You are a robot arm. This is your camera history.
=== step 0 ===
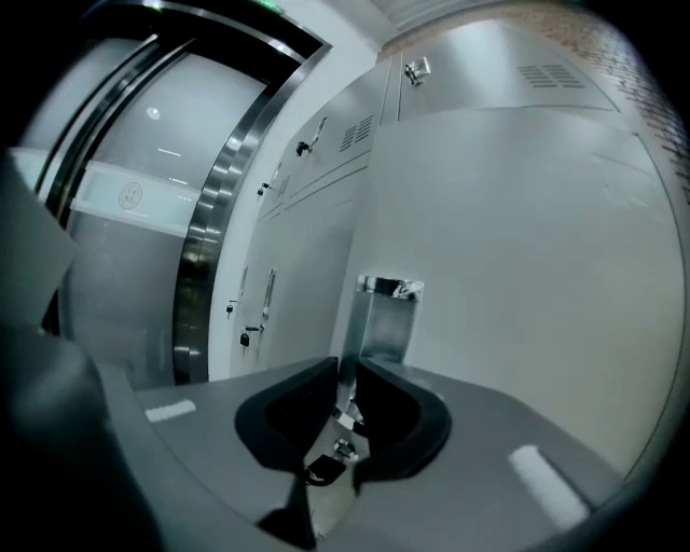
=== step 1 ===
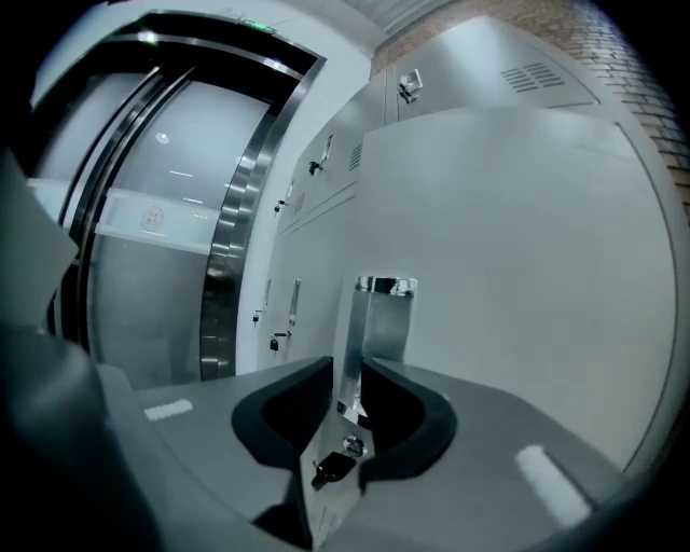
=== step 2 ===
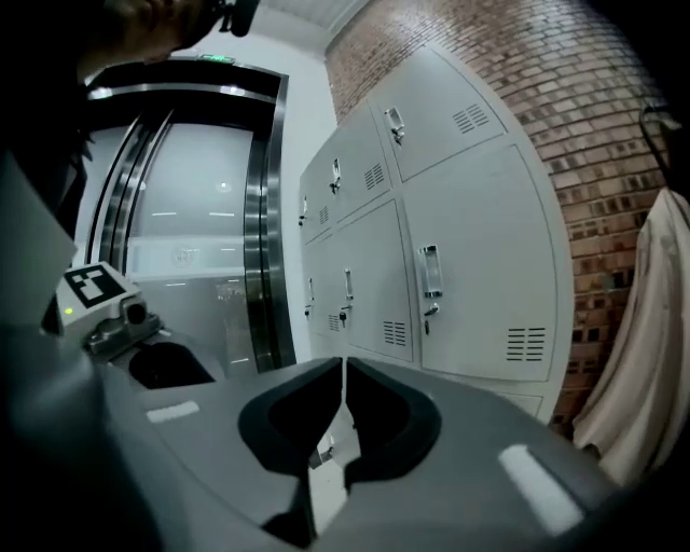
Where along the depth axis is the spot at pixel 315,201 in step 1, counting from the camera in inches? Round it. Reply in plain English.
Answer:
Depth: 15 in.
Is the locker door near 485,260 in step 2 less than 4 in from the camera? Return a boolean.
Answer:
False
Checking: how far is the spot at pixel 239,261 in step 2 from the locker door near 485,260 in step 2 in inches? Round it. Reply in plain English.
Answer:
My estimate is 42 in.
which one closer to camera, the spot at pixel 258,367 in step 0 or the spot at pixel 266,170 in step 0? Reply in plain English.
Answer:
The closer one is the spot at pixel 258,367 in step 0.
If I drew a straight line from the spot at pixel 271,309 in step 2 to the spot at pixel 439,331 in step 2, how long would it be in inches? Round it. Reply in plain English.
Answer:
Roughly 29 in in a straight line.
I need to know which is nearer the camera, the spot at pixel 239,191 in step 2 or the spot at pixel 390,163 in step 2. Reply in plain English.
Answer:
The spot at pixel 390,163 in step 2, I think.
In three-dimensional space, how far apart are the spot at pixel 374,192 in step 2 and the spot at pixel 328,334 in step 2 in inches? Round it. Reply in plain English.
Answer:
Close to 22 in.
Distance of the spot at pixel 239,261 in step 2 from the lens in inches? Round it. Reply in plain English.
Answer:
It's roughly 34 in from the lens.
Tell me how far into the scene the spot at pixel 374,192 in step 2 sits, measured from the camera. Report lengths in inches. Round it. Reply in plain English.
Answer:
17 in, roughly.
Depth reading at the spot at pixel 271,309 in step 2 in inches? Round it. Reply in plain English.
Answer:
30 in.
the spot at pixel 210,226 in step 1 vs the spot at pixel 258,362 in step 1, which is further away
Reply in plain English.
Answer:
The spot at pixel 210,226 in step 1 lies farther out.
